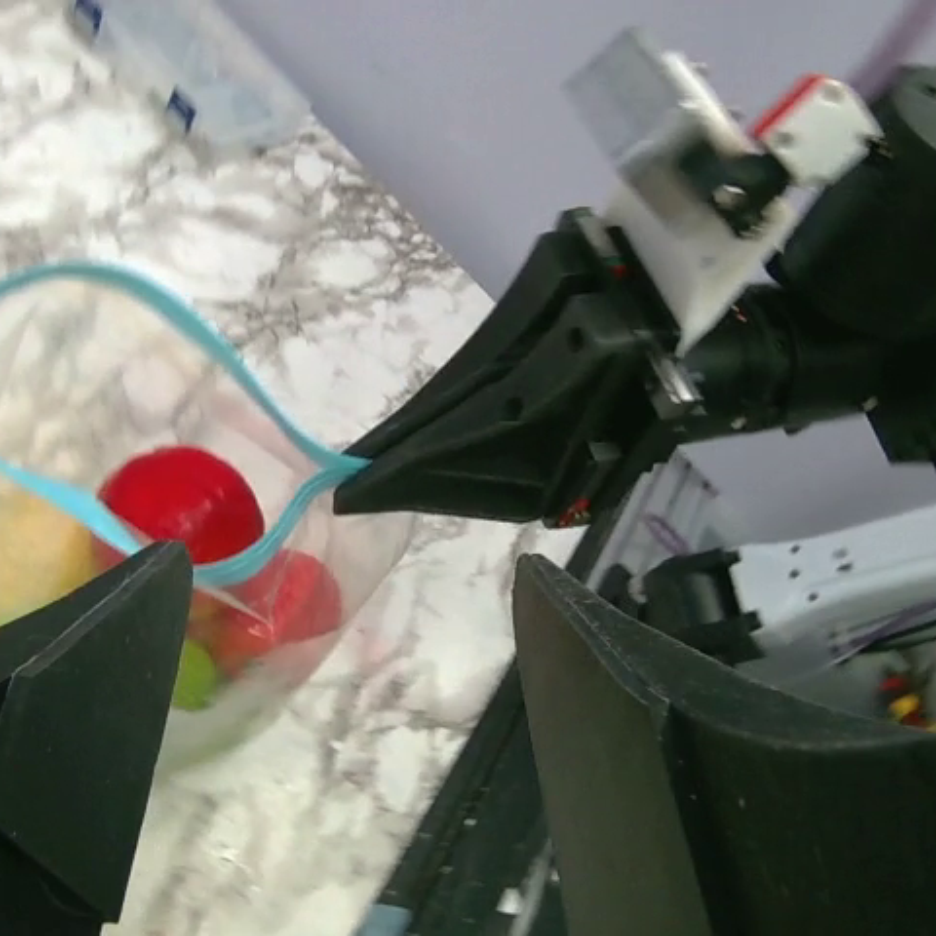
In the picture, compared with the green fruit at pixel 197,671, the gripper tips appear higher.
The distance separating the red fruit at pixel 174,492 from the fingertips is 0.177m.
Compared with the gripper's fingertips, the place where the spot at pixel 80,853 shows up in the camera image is lower.
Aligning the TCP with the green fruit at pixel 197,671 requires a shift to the left.
